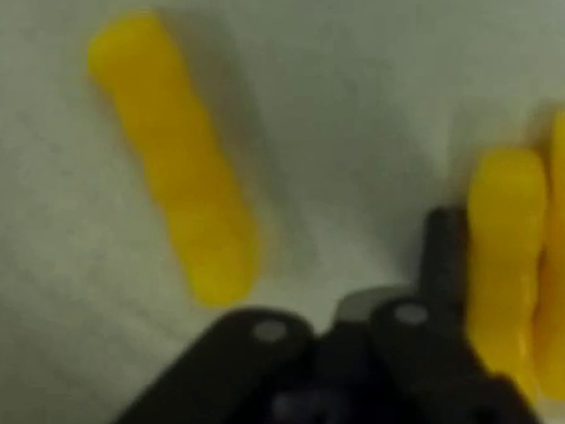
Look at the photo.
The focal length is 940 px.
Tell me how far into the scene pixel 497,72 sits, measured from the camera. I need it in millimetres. 156 mm
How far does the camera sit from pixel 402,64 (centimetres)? 15.8 cm
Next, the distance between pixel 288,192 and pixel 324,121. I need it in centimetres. 1.5 cm
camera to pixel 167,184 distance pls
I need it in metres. 0.165 m
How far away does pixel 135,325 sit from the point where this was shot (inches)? 7.3 in
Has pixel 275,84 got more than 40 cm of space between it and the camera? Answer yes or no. No
